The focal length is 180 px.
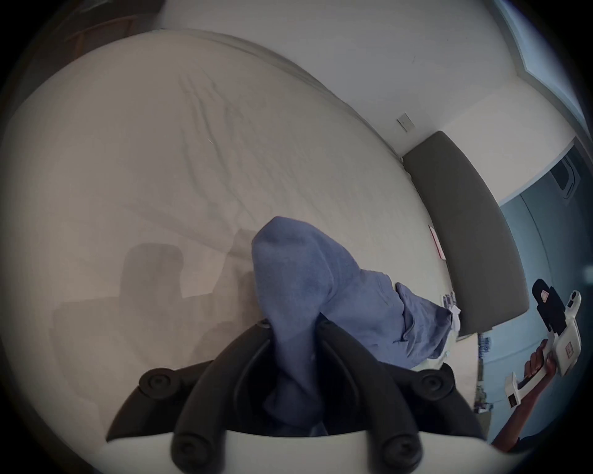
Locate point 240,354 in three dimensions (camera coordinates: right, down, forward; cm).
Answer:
(-2.5, 5.1, 6.4)

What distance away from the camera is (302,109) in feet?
1.282

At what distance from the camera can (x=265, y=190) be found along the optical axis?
19.4cm

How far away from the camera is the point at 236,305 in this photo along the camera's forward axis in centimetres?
12.8

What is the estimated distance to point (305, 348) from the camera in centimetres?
8.4

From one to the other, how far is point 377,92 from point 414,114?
37.7cm

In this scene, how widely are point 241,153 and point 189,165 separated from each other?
71mm

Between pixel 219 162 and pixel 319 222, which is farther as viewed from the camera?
pixel 319 222

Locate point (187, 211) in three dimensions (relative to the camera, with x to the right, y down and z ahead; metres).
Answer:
(-0.094, -0.022, 0.131)

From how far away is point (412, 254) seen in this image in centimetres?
42.6

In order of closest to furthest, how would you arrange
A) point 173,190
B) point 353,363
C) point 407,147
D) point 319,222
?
point 353,363 < point 173,190 < point 319,222 < point 407,147

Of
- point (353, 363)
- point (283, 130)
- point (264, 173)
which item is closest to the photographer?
point (353, 363)

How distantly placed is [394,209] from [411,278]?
0.217 meters

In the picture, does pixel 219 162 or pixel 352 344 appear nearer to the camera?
pixel 352 344

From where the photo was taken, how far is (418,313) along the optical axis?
0.271 m

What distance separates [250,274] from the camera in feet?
0.479

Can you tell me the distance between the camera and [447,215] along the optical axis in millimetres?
901

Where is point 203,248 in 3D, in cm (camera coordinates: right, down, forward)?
(-7.5, 0.9, 13.0)

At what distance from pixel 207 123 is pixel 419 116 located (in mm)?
1593

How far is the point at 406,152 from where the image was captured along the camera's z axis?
1296 millimetres

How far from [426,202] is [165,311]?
1458 mm

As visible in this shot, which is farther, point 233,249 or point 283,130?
point 283,130

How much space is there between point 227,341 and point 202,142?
0.205m
